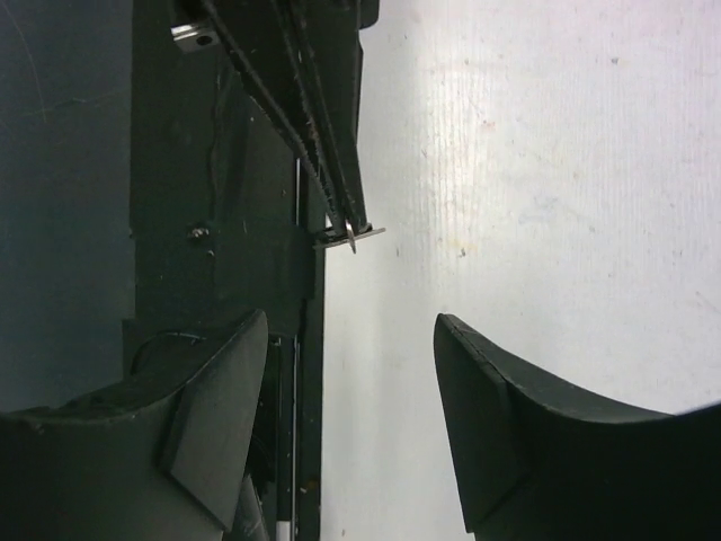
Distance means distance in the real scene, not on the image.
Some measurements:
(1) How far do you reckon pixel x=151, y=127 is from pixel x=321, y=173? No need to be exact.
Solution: 27 centimeters
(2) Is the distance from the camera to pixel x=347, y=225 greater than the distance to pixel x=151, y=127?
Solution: no
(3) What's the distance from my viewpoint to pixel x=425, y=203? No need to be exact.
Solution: 34 centimeters
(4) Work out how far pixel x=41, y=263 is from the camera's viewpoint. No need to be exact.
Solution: 36 centimeters
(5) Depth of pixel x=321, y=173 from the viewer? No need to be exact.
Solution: 15 centimeters
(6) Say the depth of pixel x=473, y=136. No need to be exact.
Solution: 34 centimeters
